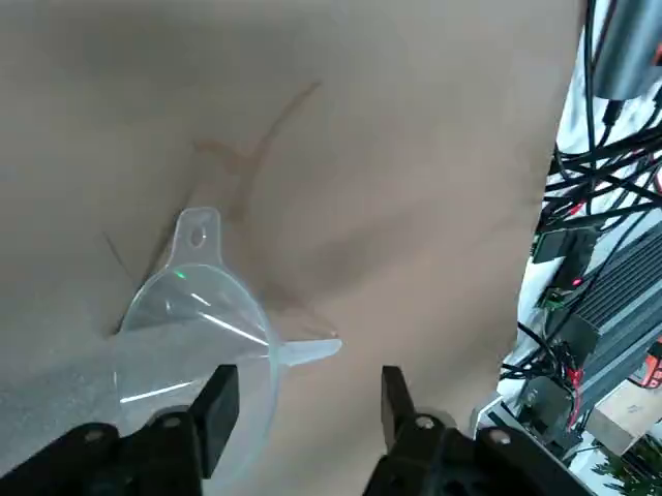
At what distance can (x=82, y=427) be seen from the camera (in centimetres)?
10.2

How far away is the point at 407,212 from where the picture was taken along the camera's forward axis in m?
0.25

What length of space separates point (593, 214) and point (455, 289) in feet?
0.60

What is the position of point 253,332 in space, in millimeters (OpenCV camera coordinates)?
(-45, 44, 227)

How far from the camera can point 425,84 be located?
0.21m

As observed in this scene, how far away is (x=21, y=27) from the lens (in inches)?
4.58

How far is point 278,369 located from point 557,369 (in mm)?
333

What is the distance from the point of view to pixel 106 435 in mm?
100

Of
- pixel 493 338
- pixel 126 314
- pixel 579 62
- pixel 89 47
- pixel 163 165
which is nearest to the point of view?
pixel 89 47

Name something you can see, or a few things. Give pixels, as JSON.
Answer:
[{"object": "glass funnel", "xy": [202, 315]}]

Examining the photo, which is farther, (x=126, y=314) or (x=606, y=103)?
(x=606, y=103)

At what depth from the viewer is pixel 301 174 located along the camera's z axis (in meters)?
0.19

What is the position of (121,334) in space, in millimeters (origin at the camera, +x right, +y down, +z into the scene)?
(-97, 37, 183)

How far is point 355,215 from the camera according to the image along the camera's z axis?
0.740 ft

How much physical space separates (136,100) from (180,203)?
4.3 cm

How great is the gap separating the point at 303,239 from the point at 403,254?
82 millimetres

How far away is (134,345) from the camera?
0.621 feet

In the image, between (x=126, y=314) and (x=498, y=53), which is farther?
(x=498, y=53)
